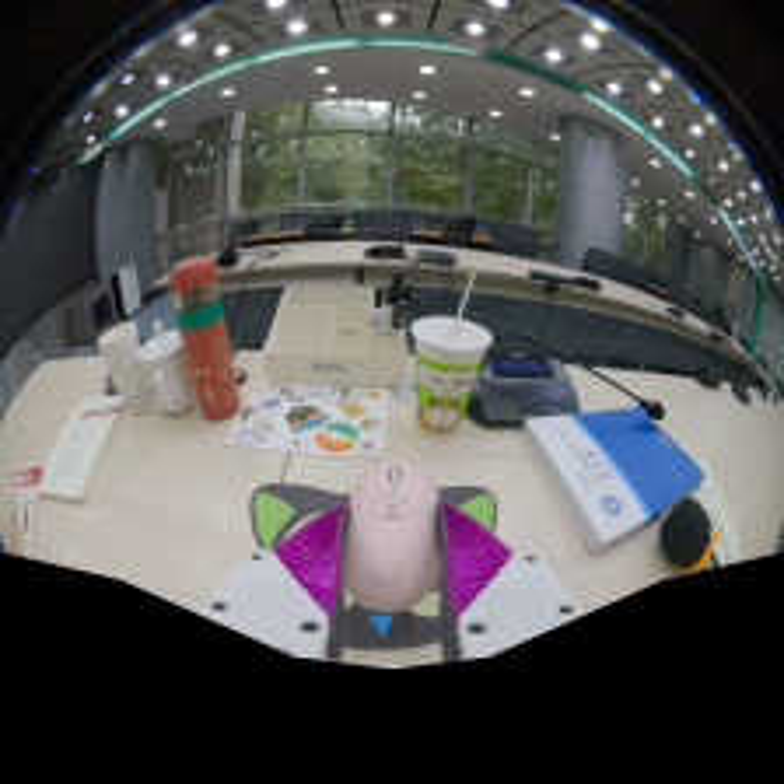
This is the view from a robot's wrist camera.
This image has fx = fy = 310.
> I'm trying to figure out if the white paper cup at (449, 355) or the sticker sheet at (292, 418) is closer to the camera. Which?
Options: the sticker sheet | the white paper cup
the white paper cup
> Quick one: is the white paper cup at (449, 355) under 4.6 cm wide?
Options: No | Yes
No
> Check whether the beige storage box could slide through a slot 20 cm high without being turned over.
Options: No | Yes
Yes
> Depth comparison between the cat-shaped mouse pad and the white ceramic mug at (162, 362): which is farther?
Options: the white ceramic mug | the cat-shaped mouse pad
the white ceramic mug
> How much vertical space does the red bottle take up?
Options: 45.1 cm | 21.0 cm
21.0 cm
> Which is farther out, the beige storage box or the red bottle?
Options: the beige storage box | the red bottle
the beige storage box
